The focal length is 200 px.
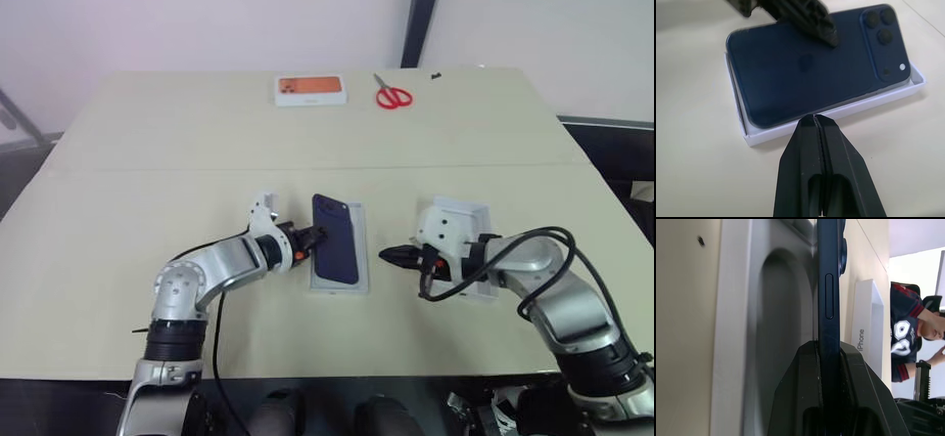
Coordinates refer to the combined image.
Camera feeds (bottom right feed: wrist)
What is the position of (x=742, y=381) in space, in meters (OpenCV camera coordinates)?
(-0.025, 0.023, 0.085)

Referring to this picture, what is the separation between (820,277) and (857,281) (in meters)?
0.225

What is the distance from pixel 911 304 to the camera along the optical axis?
3.075 feet

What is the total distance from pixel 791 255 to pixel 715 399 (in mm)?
90

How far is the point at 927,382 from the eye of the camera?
0.681 feet

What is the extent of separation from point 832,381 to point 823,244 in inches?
2.13

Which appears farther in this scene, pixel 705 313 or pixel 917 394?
pixel 917 394

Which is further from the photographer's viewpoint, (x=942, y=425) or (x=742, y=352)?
(x=942, y=425)

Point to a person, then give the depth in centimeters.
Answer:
(910,334), 98.9 centimeters

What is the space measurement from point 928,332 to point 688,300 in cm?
111.7

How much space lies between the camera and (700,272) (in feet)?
0.278

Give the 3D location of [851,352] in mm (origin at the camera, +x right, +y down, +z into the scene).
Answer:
(21, 10, 80)

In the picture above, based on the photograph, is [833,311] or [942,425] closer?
[833,311]

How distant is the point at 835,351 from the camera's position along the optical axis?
0.074 metres

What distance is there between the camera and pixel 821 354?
0.243ft

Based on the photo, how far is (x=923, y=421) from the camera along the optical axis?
0.536ft

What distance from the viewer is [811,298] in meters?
0.145

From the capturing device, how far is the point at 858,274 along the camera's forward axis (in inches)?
12.14
